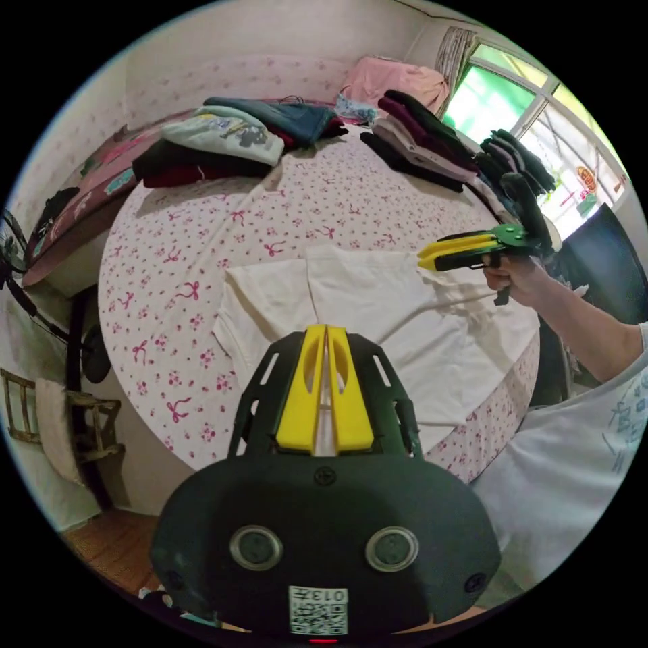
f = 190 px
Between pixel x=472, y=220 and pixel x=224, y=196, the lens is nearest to pixel x=224, y=196.
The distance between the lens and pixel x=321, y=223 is 26.3 cm.
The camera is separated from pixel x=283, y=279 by 21.3 cm.
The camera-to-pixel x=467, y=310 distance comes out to 27.2 cm.
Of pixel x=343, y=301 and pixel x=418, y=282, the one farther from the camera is pixel x=418, y=282.
